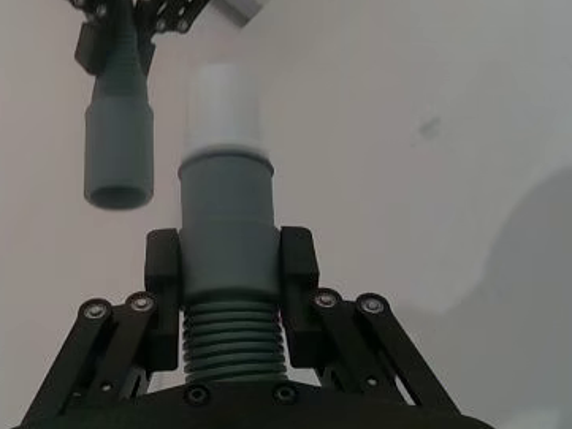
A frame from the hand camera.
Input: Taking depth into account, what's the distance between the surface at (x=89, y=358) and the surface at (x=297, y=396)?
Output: Around 51 mm
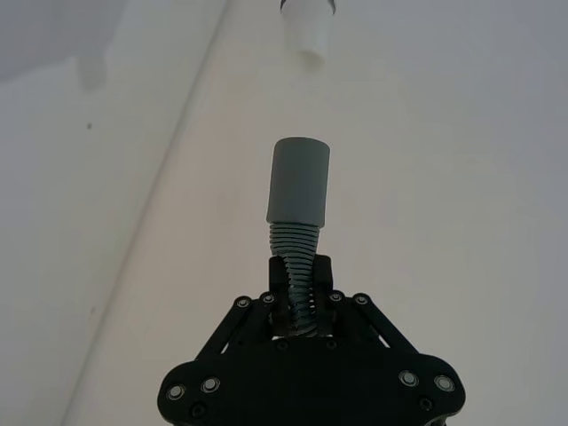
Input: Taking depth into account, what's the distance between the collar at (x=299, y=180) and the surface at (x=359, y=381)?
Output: Around 96 mm
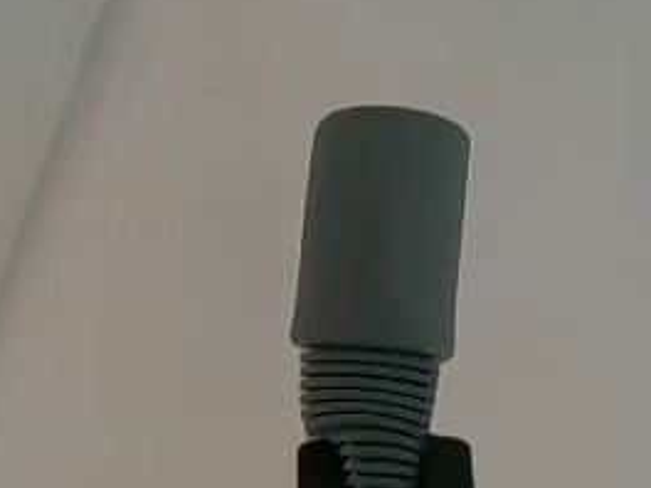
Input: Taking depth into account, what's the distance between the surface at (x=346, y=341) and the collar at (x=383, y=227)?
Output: Around 20 mm
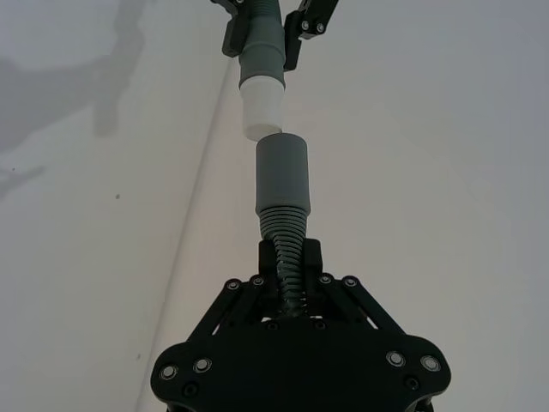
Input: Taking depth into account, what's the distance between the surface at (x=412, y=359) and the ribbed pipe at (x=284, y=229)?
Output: Around 81 mm
